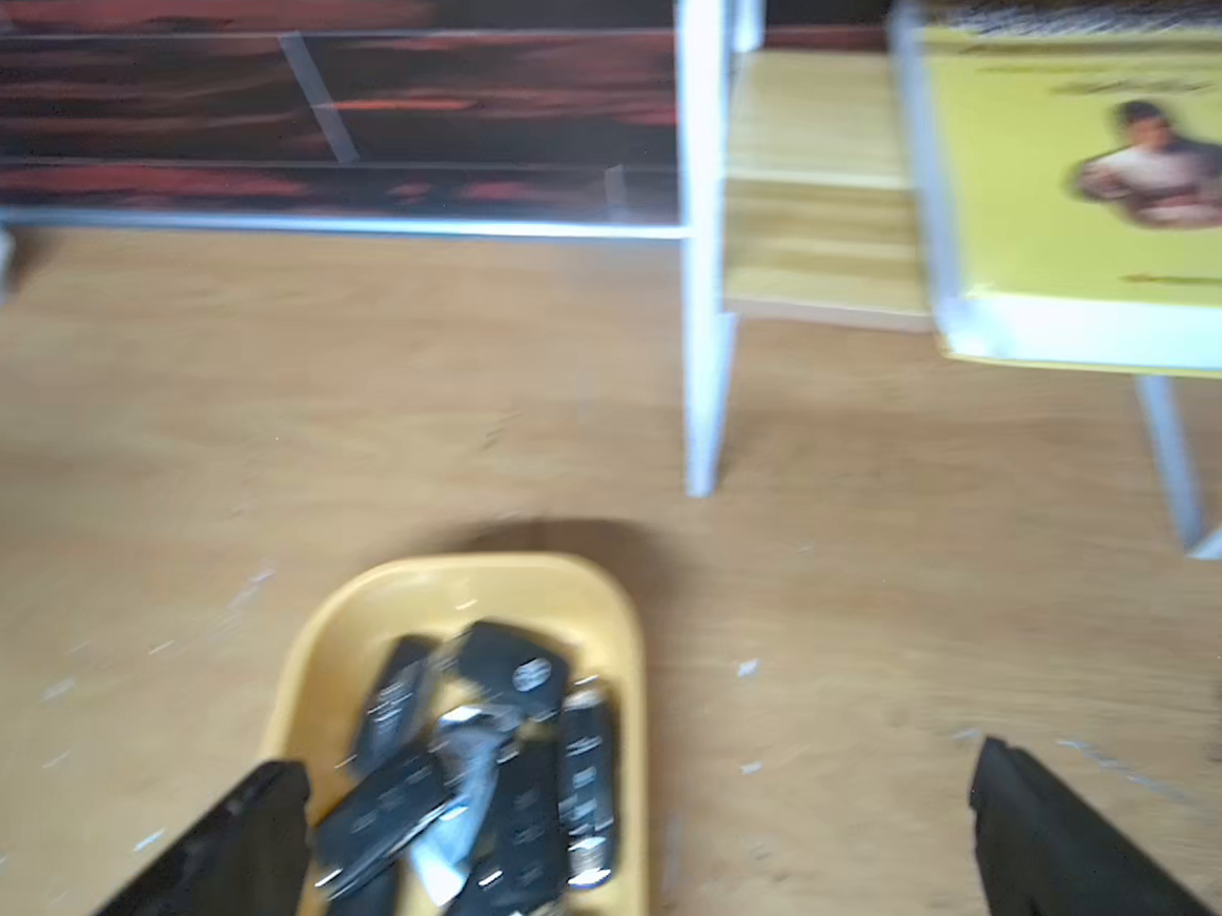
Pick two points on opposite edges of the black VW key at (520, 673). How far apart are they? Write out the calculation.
Physical size: about 6.4 cm
Endpoints: (458, 644), (563, 693)
Size in the image = sqrt((563 - 458)^2 + (693 - 644)^2) = 116 px
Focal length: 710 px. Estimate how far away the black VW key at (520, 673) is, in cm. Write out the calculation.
Depth = focal length * physical size / size in the image = 710 * 6.4 / 116 = 39.2 cm
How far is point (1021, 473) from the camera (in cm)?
44.1
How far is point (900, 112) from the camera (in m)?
0.385
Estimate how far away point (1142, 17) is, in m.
0.349
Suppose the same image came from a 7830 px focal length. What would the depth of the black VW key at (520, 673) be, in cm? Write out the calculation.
Depth = focal length * physical size / size in the image = 7830 * 6.4 / 116 = 432.0 cm
